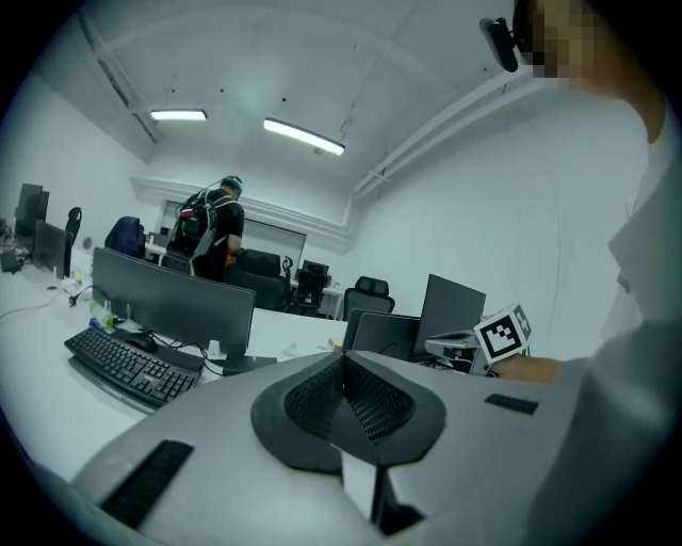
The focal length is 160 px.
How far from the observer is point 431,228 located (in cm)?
166.1

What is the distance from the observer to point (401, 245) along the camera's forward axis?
2108mm

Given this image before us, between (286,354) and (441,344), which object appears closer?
(441,344)

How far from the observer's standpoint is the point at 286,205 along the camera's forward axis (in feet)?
9.42

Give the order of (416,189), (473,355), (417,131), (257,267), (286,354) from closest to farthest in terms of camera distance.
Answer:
(473,355), (286,354), (257,267), (417,131), (416,189)

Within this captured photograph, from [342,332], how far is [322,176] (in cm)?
320.8

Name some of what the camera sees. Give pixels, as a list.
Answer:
- white desk (42, 411)

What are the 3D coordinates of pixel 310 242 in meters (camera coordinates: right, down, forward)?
(-0.721, -0.666, 3.578)

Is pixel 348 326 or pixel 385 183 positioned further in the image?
pixel 385 183

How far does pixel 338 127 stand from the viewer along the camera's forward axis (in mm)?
2084

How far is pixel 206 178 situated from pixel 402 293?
13.583 feet

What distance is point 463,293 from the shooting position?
68.7 cm

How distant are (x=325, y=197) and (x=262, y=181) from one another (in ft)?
4.36

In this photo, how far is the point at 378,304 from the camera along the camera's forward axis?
158.1 cm

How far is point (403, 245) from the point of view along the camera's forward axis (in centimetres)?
205.9

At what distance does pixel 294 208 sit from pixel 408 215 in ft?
6.75

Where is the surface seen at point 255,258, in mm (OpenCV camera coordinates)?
(-662, -101, 1133)

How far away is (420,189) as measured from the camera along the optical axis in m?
1.93
